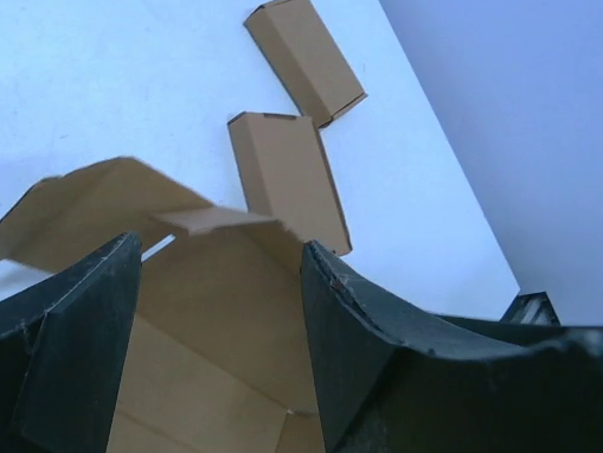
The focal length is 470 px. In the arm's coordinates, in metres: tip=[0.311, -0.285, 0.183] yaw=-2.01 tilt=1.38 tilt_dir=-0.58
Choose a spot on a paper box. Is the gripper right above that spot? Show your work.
Paper box: pixel (217, 399)
Going straight down, the gripper lands at: (58, 322)
Gap right in the image ≈ 0.113 m
Gap up in the image ≈ -0.038 m
Image right, in the arm's axes = (cos(yaw), sin(yaw)) = (cos(-2.01), sin(-2.01)) = (-0.425, -0.905)
Image up, in the arm's axes = (-sin(yaw), cos(yaw)) = (0.905, -0.425)
Move = gap right × image right + gap up × image up = 0.113 × (-0.425, -0.905) + (-0.038) × (0.905, -0.425) = (-0.082, -0.086) m
Goal = tip + move = (0.311, -0.285) + (-0.082, -0.086) = (0.229, -0.371) m
Length of the move = √((-0.082)² + (-0.086)²) = 0.119 m
Lined up (within 0.02 m)? 0.119 ≥ 0.02, so no
